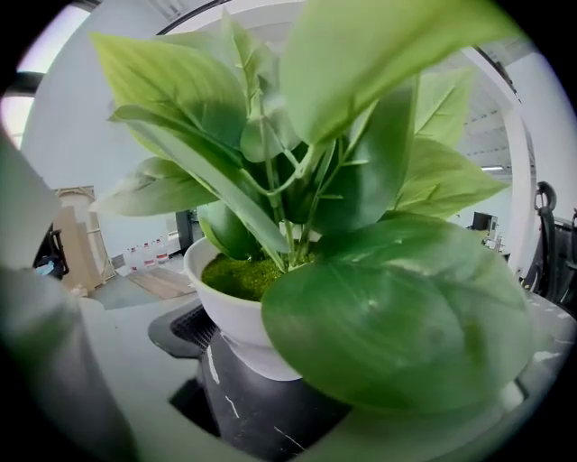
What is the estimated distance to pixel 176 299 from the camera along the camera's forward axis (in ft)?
3.486

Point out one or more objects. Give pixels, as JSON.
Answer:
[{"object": "white pot", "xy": [237, 318]}]
